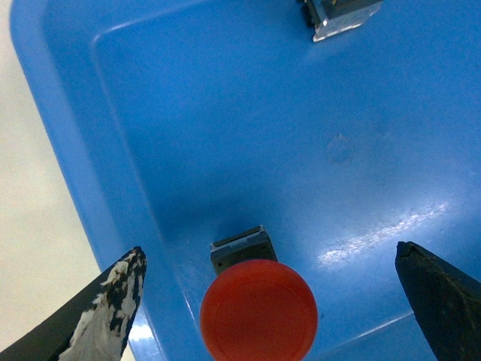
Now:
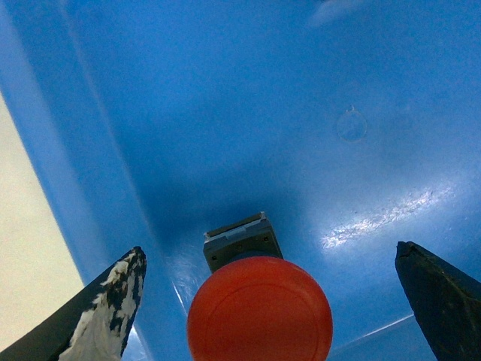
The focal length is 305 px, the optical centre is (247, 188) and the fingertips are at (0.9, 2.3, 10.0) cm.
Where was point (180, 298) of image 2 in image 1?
[188, 303]
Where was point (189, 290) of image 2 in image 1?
[195, 295]
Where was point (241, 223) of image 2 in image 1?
[243, 235]
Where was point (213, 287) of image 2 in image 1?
[220, 284]
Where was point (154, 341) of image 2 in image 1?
[166, 340]
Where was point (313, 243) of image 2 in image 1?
[306, 254]
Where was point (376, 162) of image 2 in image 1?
[362, 181]
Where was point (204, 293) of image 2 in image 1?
[212, 290]
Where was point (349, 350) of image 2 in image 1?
[340, 351]
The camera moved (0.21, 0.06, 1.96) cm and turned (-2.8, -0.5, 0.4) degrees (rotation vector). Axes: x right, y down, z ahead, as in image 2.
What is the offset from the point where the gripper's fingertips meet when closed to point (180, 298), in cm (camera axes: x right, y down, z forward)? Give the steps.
Same point in image 1: (188, 303)
Lens distortion: small
Without the rotation = (188, 303) rotated by (2.8, 0.5, -0.4) degrees = (192, 286)
Shift in x = 192 - 180 = 12 px
Pixels from centre = 192 - 247 = -55 px
Depth = (focal length * move right - pixels from centre * move ahead) / shift = (305 * 0.21 - (-55) * 1.96) / 12 = (64.05 - (-107.8)) / 12 = 171.85 / 12 = 14.3 cm
Right of the camera = (x - centre x) * depth / focal length = (180 - 247) * 14.3 / 305 = -3.1 cm
Down from the camera = (y - centre y) * depth / focal length = (298 - 188) * 14.3 / 305 = 5.2 cm
Offset = (right, down, depth) - fingertips = (-3.1, 5.2, 14.3) - (0.9, 2.3, 10.0) = (-4.0, 2.9, 4.3) cm
If I closed now, would that point be between the fingertips? no
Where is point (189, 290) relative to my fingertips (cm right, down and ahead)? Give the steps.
Same point in image 1: (195, 295)
Lens distortion: small
Without the rotation = (195, 295) rotated by (2.8, 0.5, -0.4) degrees = (199, 279)
Shift in y = 279 - 290 = -11 px
Pixels from centre = 279 - 188 = 91 px
Depth = (focal length * move down - pixels from centre * move ahead) / shift = (305 * 0.06 - 91 * 1.96) / (-11) = (18.3 - 178.36) / (-11) = -160.06 / (-11) = 14.6 cm
Right of the camera = (x - centre x) * depth / focal length = (189 - 247) * 14.6 / 305 = -2.8 cm
Down from the camera = (y - centre y) * depth / focal length = (290 - 188) * 14.6 / 305 = 4.9 cm
Offset = (right, down, depth) - fingertips = (-2.8, 4.9, 14.6) - (0.9, 2.3, 10.0) = (-3.7, 2.6, 4.6) cm
If I closed now, would that point be between the fingertips? no
